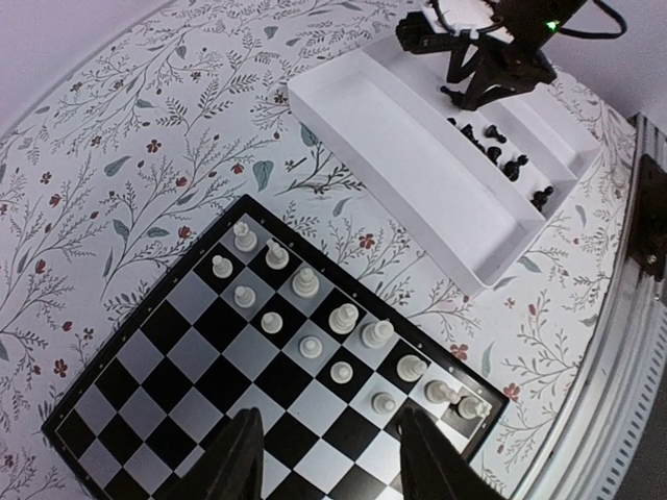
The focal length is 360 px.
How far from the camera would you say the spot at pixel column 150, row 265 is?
0.282 m
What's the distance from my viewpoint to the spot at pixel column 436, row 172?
0.331 m
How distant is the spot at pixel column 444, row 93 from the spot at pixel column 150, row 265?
0.351 m
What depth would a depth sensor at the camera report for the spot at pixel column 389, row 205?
0.306 m
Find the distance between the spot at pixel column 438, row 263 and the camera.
0.294 m
